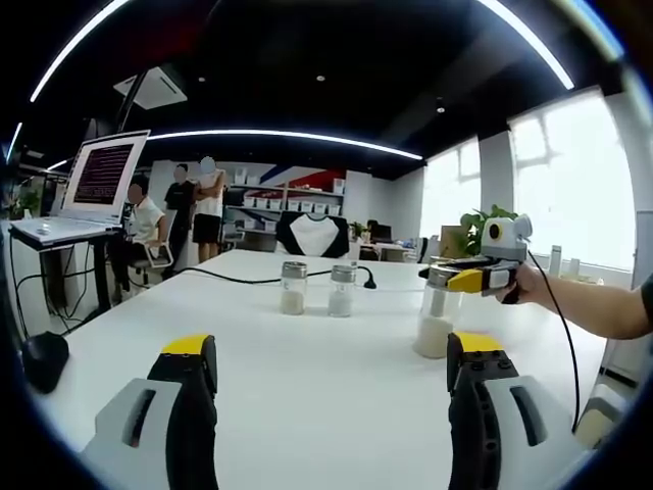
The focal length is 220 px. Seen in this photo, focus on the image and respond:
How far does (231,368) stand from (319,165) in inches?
205.01

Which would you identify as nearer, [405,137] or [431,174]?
[405,137]

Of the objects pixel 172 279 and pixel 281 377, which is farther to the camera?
pixel 172 279

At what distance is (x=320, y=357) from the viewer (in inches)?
9.26

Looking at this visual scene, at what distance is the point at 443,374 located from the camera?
0.20 m

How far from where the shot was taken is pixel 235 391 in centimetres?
14.7

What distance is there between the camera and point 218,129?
3.18m

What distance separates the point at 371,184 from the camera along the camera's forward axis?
509.9cm

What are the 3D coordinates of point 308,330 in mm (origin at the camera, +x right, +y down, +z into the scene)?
(-38, 133, 308)

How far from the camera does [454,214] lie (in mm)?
3099

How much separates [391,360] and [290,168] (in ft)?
17.08

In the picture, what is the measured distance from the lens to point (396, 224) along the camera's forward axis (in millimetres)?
5052

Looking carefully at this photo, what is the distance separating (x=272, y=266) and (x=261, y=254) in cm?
31.2

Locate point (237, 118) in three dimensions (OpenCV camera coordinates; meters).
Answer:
(-1.635, -2.098, 2.946)

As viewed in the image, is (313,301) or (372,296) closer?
(313,301)

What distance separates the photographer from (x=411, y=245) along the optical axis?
3385mm

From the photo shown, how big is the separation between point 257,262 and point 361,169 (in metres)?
4.75
